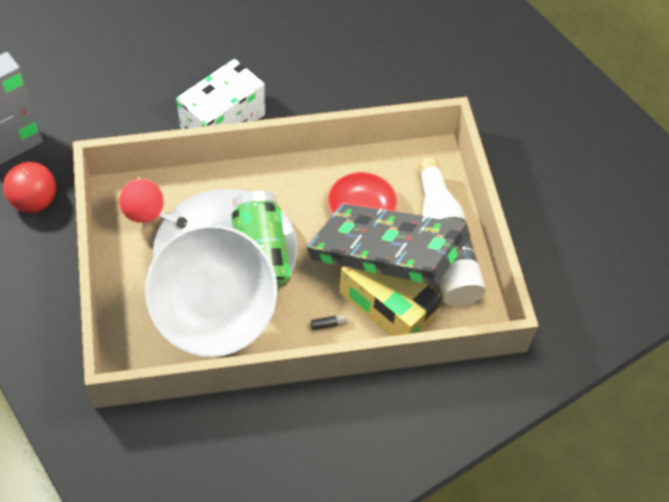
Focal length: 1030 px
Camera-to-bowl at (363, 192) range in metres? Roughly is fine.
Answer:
The depth is 1.6 metres.
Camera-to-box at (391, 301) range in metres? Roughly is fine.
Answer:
The depth is 1.4 metres.
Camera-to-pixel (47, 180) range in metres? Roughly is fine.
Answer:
The depth is 1.5 metres.
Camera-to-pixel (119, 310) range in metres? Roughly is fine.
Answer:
The depth is 1.5 metres.
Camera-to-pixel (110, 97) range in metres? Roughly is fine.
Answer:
The depth is 1.7 metres.
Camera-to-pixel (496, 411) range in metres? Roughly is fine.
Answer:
The depth is 1.4 metres.
